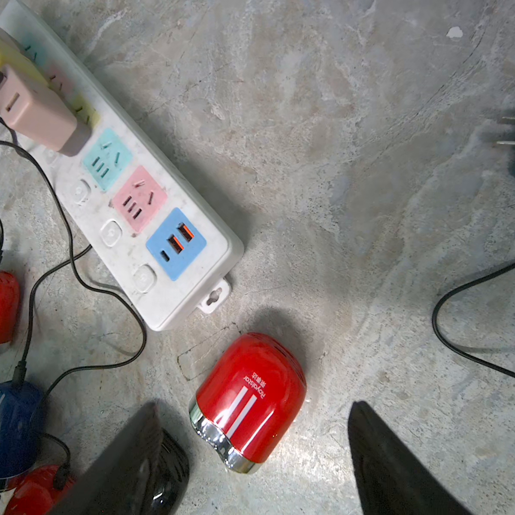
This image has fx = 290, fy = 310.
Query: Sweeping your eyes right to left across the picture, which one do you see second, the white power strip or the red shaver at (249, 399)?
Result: the white power strip
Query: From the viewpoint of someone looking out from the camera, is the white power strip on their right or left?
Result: left
